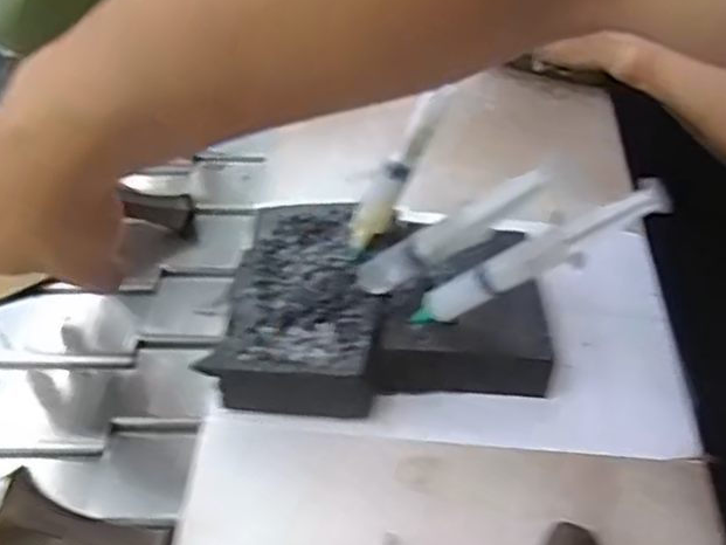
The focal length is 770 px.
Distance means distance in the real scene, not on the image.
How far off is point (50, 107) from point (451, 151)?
0.26 meters

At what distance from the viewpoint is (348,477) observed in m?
0.36

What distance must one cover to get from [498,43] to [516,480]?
0.20m

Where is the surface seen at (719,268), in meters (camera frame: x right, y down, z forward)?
(0.397, -0.005, 0.807)

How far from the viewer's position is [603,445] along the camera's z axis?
368 mm

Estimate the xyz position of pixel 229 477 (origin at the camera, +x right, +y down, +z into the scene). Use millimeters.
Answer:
(-61, 99, 371)

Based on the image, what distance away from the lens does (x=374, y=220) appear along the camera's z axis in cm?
43.0

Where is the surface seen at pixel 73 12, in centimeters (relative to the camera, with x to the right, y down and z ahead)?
(-18.1, -16.4, 56.1)

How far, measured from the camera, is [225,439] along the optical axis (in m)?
0.39

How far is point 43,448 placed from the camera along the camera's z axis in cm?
46.2

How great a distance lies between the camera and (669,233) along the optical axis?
822 mm

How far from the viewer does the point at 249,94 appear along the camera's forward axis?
1.030 ft

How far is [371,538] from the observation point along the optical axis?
0.34 m

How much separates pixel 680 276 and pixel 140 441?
61.7 centimetres

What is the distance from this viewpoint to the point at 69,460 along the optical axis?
453mm

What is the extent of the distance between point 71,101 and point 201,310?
21.9cm
